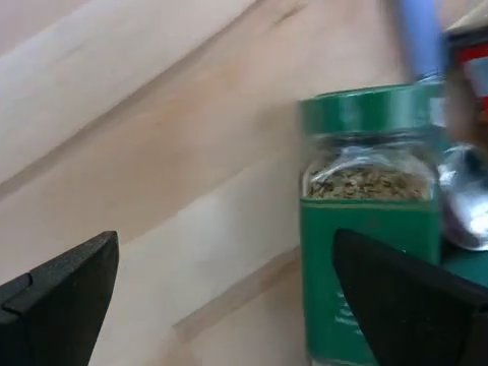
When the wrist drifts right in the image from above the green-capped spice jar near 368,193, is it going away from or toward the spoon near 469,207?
toward
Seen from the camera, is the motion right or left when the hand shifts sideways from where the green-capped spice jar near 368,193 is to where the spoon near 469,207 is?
right
